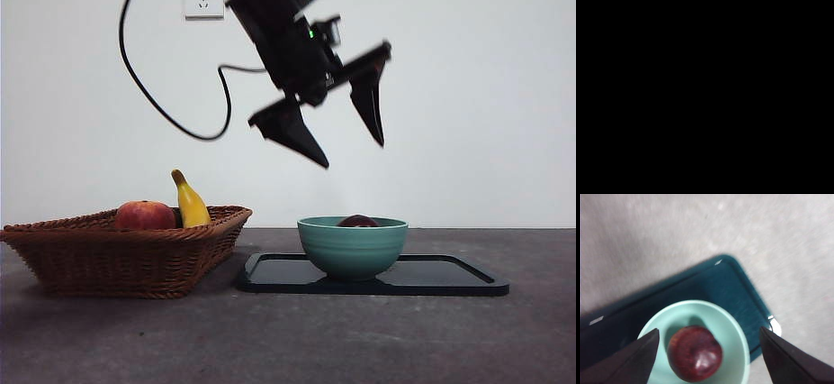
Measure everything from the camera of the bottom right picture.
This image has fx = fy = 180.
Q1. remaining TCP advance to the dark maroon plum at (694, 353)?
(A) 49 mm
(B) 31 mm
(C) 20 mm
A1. A

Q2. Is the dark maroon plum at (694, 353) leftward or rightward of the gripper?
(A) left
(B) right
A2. A

